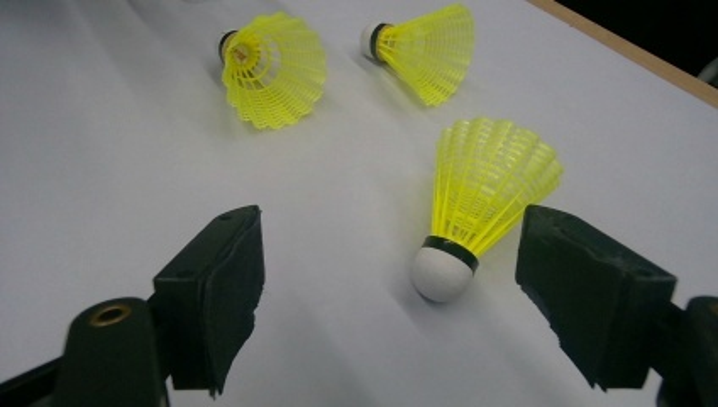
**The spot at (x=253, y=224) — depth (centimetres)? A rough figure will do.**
approx. 9cm

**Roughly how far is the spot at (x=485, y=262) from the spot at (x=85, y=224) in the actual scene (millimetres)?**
approx. 196mm

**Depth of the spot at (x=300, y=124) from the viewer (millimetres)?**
approx. 234mm

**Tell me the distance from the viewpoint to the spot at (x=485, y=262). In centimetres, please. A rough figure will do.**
approx. 19cm

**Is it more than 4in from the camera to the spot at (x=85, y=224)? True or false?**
true

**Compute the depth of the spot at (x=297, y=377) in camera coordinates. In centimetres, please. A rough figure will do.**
approx. 14cm

